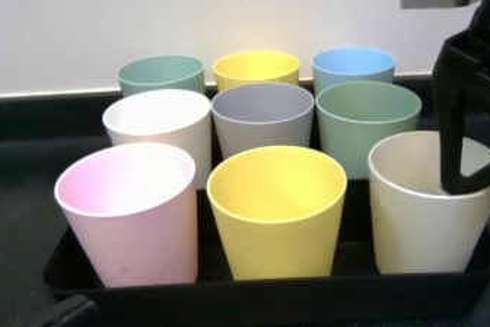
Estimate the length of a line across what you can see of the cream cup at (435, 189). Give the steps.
Actual size ~ 8.7 cm
Edge pixels: (434, 131), (437, 271)
Size in the image = sqrt((437 - 434)**2 + (271 - 131)**2) = 140 px
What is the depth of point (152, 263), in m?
0.265
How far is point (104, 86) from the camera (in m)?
0.462
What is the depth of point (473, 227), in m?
0.258
